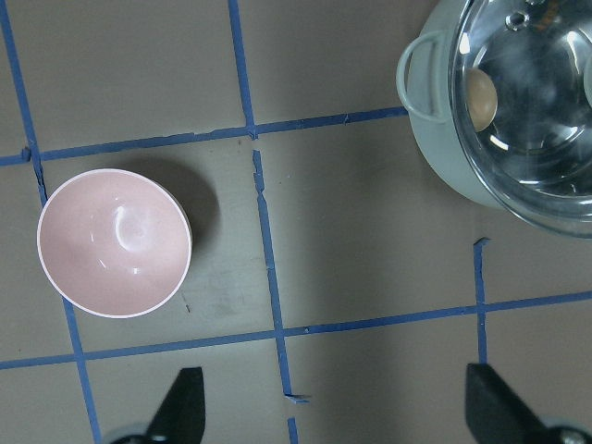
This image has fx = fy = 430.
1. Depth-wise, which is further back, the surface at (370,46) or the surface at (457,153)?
the surface at (370,46)
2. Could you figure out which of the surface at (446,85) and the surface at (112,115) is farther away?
the surface at (112,115)
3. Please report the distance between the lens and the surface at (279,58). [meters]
0.454 m
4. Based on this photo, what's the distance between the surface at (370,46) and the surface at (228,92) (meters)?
0.159 m
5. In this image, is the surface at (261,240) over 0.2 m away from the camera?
yes
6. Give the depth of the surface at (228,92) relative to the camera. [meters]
0.460 m
